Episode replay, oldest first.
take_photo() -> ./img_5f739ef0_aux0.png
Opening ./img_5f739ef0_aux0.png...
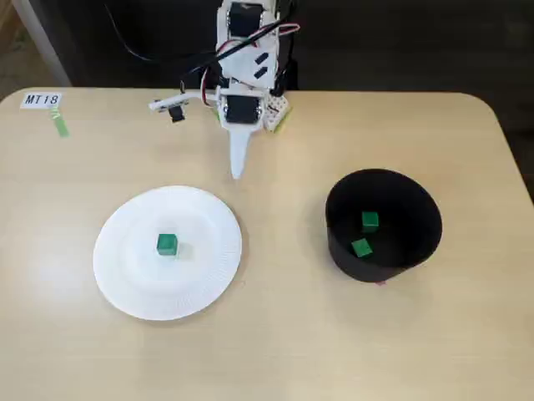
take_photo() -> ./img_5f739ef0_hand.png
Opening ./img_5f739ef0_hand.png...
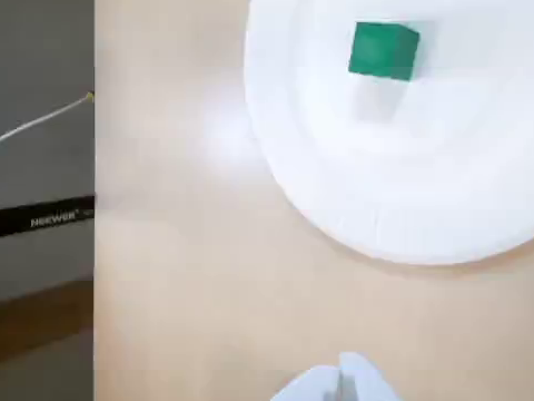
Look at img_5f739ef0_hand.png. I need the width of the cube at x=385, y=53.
That'd be about 2.9cm.

